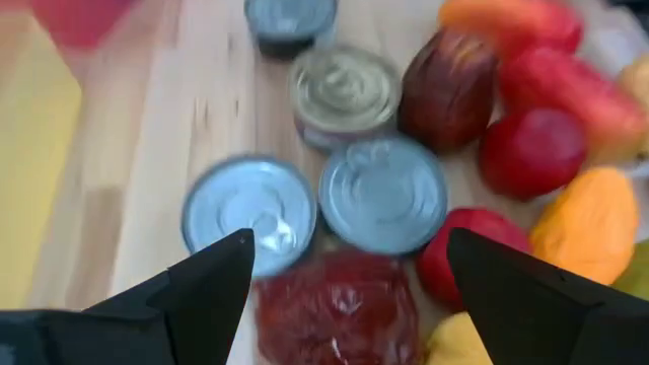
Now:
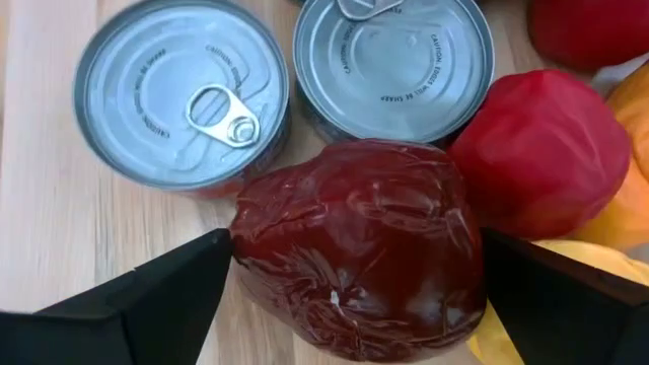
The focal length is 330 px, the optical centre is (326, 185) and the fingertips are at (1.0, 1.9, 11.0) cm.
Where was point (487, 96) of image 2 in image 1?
[444, 221]
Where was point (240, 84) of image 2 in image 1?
[284, 210]
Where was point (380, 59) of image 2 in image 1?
[376, 195]
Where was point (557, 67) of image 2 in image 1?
[501, 197]
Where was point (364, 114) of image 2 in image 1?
[365, 230]
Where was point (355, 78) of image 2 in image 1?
[359, 207]
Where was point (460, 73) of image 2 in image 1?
[428, 205]
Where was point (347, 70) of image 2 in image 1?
[354, 202]
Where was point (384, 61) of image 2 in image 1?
[379, 197]
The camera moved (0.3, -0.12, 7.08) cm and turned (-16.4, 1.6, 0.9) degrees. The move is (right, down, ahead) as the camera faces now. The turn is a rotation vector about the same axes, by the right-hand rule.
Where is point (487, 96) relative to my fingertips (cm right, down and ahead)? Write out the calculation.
In image 1: (444, 221)
Lens distortion: small
Without the rotation = (444, 221) rotated by (16.4, -1.6, -0.9) degrees = (435, 124)
Parallax in x = 435 - 487 = -52 px
Pixels from centre = 435 - 326 = 109 px
Depth = (focal length * move right - pixels from centre * move ahead) / parallax = (330 * 0.3 - 109 * 7.08) / (-52) = (99 - 771.72) / (-52) = -672.72 / (-52) = 12.9 cm
Right of the camera = (x - centre x) * depth / focal length = (487 - 326) * 12.9 / 330 = 6.3 cm
Down from the camera = (y - centre y) * depth / focal length = (96 - 185) * 12.9 / 330 = -3.5 cm
From the fingertips = (right, down, depth) - fingertips = (6.3, -3.5, 12.9) - (1.0, 1.9, 11.0) = (5.3, -5.4, 1.9) cm
If I closed now, would that point be between the fingertips? no
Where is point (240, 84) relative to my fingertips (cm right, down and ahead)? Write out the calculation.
In image 1: (284, 210)
Lens distortion: small
Without the rotation = (284, 210) rotated by (16.4, -1.6, -0.9) degrees = (273, 115)
Parallax in x = 273 - 240 = 33 px
Pixels from centre = 273 - 326 = -53 px
Depth = (focal length * move right - pixels from centre * move ahead) / parallax = (330 * 0.3 - (-53) * 7.08) / 33 = (99 - (-375.24)) / 33 = 474.24 / 33 = 14.4 cm
Right of the camera = (x - centre x) * depth / focal length = (240 - 326) * 14.4 / 330 = -3.8 cm
Down from the camera = (y - centre y) * depth / focal length = (84 - 185) * 14.4 / 330 = -4.4 cm
From the fingertips = (right, down, depth) - fingertips = (-3.8, -4.4, 14.4) - (1.0, 1.9, 11.0) = (-4.8, -6.3, 3.4) cm
If I closed now, would that point be between the fingertips? no
